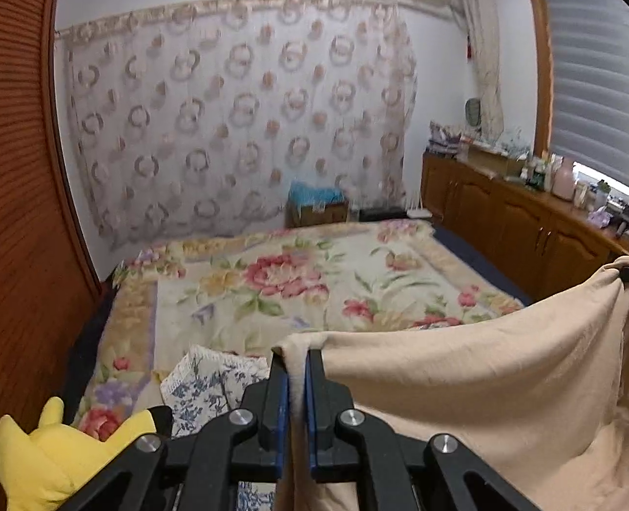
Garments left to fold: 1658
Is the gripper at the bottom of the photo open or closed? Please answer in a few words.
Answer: Nearly or fully closed.
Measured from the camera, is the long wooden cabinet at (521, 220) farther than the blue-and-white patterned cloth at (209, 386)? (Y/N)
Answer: Y
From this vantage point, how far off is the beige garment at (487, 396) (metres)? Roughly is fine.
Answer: 0.13 metres
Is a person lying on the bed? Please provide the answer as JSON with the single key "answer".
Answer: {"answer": "no"}
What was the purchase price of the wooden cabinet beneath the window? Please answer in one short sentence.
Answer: The photo cannot show what the cabinet cost.
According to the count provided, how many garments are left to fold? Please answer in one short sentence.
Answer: There are 1658 garments left to fold.
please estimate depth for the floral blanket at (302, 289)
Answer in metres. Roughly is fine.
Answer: 0.96 metres
